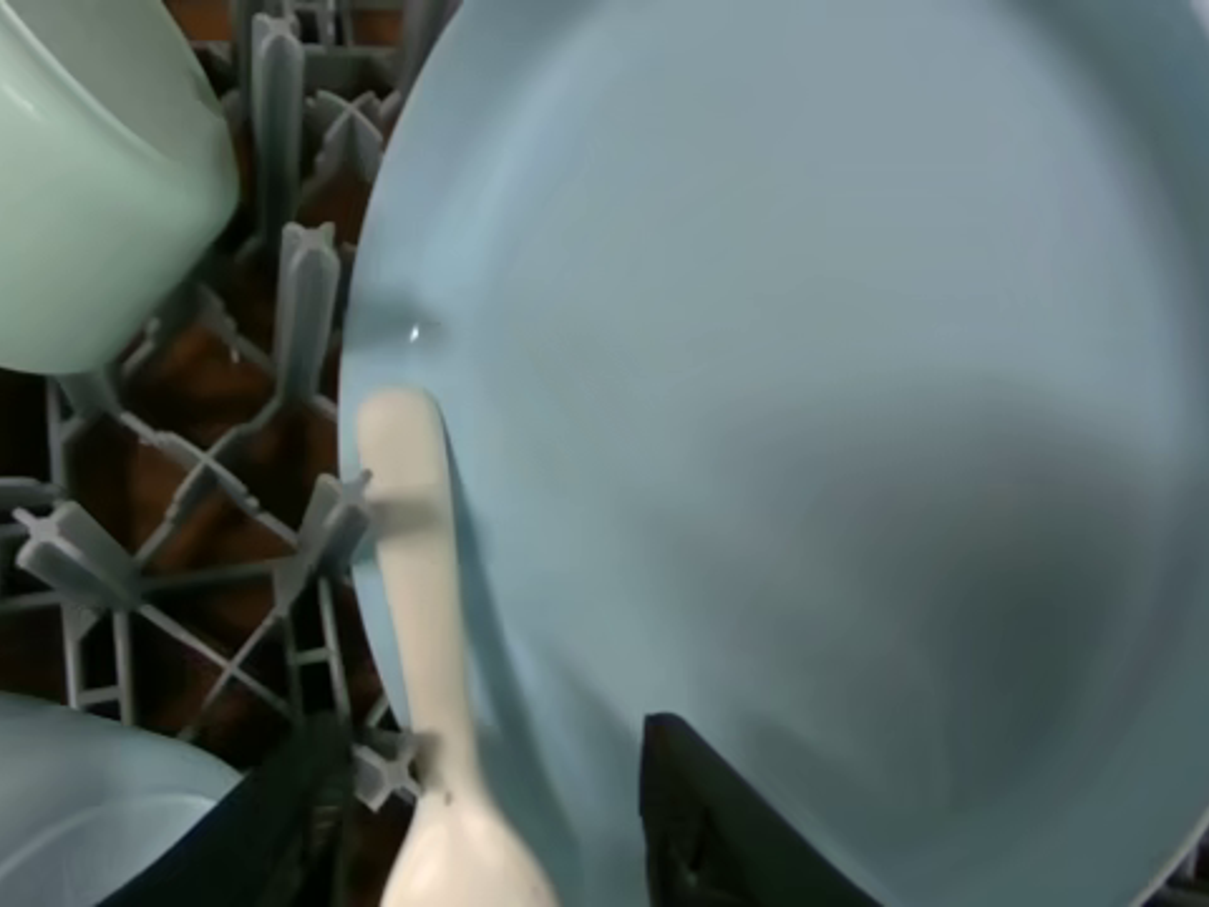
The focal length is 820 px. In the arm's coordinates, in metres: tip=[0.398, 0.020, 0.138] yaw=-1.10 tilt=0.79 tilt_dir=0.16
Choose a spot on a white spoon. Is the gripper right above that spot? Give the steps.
White spoon: at (416, 628)
Going straight down, the gripper lands at: (391, 737)
Offset right in the image ≈ 0.006 m
Offset up in the image ≈ 0.022 m
Image right, in the arm's axes = (cos(yaw), sin(yaw)) = (cos(-1.10), sin(-1.10)) = (0.454, -0.891)
Image up, in the arm's axes = (-sin(yaw), cos(yaw)) = (0.891, 0.454)
Move = offset right × image right + offset up × image up = 0.006 × (0.454, -0.891) + 0.022 × (0.891, 0.454) = (0.022, 0.005) m
Goal = tip + move = (0.398, 0.020) + (0.022, 0.005) = (0.420, 0.025) m
Distance to move = √(0.022² + 0.005²) = 0.023 m
Lined up (within 0.02 m)? 0.023 ≥ 0.02, so no
